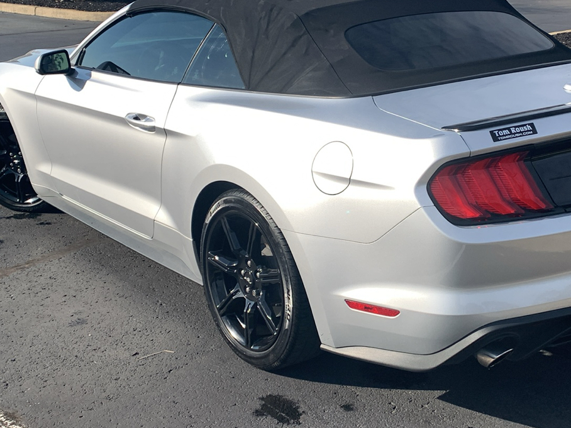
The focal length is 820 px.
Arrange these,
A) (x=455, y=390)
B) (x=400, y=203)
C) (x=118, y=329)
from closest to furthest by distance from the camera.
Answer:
(x=400, y=203) < (x=455, y=390) < (x=118, y=329)

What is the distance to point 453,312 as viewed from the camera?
8.95ft

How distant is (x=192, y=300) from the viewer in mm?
4345

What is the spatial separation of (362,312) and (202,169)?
100 centimetres

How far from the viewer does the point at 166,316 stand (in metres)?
4.17

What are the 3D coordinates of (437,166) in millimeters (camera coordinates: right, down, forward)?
(505, -156, 2680)

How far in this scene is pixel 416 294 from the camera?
2784 mm

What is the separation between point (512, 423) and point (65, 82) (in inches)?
119

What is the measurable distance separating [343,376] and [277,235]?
77cm

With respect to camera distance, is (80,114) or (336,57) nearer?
(336,57)

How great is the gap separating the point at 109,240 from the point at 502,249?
10.5 ft

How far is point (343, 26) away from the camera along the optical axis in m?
3.62

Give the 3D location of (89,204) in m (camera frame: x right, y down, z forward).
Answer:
(-1.07, -0.05, 4.57)

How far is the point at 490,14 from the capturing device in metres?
4.12

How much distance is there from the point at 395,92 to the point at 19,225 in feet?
10.8

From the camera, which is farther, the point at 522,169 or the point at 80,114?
the point at 80,114

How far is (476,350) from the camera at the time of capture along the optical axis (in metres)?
2.79

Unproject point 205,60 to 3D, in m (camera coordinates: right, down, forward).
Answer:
(-0.37, -0.72, 3.86)

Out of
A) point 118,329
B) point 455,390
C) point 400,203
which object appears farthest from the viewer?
point 118,329

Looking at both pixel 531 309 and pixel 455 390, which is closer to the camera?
pixel 531 309

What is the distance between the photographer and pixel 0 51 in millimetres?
14457

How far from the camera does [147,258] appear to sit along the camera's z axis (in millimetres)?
4920

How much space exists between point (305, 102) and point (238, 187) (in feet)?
1.47
